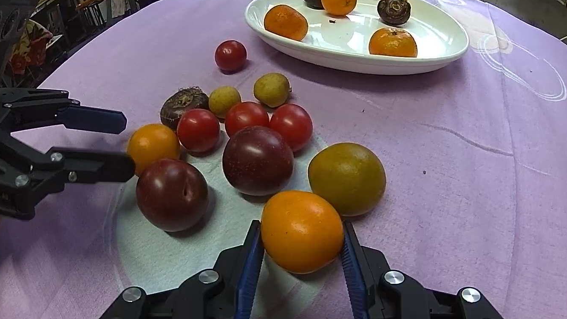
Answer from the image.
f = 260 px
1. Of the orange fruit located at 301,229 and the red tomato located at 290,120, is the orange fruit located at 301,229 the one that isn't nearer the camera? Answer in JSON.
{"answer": "no"}
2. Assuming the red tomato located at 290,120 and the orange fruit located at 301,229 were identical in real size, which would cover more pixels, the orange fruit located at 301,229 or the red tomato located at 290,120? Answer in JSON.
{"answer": "the orange fruit"}
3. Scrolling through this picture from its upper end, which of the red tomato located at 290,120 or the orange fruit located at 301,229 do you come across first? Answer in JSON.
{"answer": "the red tomato"}
